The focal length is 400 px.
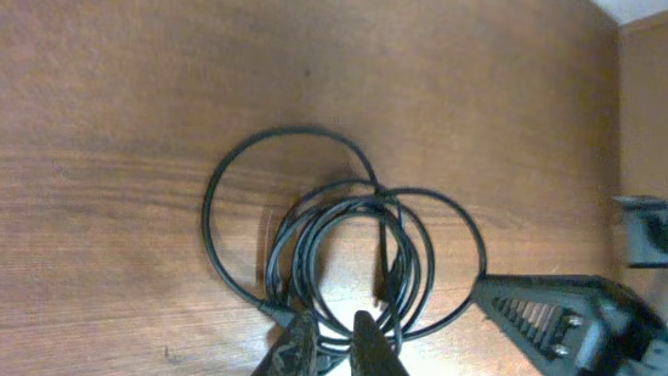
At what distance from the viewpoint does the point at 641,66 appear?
0.755m

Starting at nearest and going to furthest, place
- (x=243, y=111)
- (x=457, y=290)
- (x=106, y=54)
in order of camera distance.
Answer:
1. (x=106, y=54)
2. (x=243, y=111)
3. (x=457, y=290)

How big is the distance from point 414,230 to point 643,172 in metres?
0.610

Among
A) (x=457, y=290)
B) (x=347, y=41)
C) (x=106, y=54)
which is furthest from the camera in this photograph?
(x=457, y=290)

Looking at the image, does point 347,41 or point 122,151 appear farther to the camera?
point 347,41

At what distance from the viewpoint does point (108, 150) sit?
10.06 inches

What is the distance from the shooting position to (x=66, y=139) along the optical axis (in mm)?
243

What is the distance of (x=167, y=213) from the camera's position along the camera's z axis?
0.901 ft

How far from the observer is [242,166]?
1.009 ft

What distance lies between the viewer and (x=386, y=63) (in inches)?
15.79

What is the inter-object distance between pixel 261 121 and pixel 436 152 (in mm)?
212

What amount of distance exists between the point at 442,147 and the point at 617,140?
0.537 metres

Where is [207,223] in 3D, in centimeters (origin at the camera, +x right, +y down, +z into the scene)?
(-9.2, 2.6, 28.8)

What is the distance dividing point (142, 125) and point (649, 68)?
2.960ft

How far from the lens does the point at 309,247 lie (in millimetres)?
327

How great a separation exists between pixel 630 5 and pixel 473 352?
708mm

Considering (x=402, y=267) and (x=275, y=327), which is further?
(x=402, y=267)

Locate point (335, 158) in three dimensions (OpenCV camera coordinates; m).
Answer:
(0.002, -0.026, 0.360)

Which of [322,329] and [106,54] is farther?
[322,329]

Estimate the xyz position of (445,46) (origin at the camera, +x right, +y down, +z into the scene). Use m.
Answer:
(0.130, -0.164, 0.457)

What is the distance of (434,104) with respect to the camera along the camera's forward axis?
442mm

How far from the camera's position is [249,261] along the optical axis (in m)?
0.308

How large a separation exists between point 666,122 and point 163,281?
0.884m
